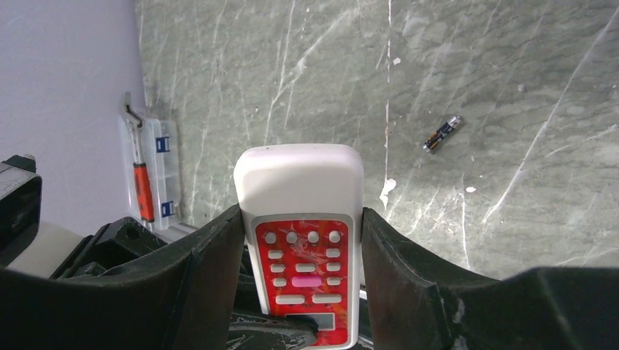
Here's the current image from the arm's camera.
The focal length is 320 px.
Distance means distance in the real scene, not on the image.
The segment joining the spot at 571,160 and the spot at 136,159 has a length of 600 millimeters.
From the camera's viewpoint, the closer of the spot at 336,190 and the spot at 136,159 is the spot at 336,190.
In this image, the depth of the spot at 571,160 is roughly 245 millimeters.
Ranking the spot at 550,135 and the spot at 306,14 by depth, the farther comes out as the spot at 306,14.
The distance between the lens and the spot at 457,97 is 286 millimeters.
